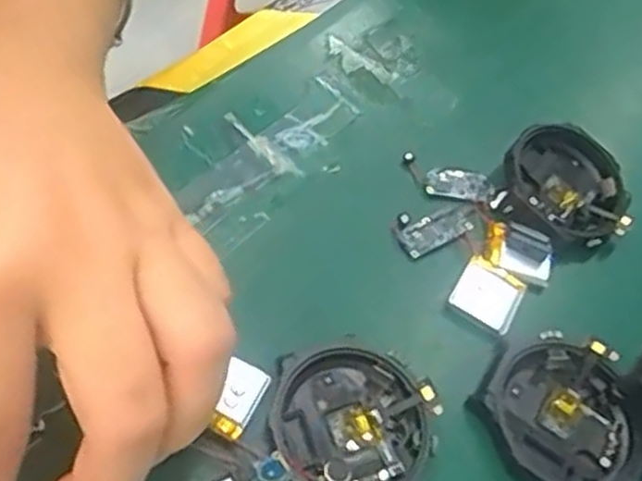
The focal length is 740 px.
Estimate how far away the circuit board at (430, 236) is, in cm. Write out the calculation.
Edge pixels: (398, 243), (473, 207)
Real span: about 3.1 cm
Apparent span = sqrt((473 - 398)^2 + (243 - 207)^2) = 83 px
Depth = focal length * real span / apparent span = 740 * 3.1 / 83 = 27.6 cm
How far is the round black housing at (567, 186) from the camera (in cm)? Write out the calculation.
Edge pixels: (508, 190), (627, 191)
Real span: about 4.6 cm
Apparent span = sqrt((627 - 508)^2 + (191 - 190)^2) = 119 px
Depth = focal length * real span / apparent span = 740 * 4.6 / 119 = 28.6 cm
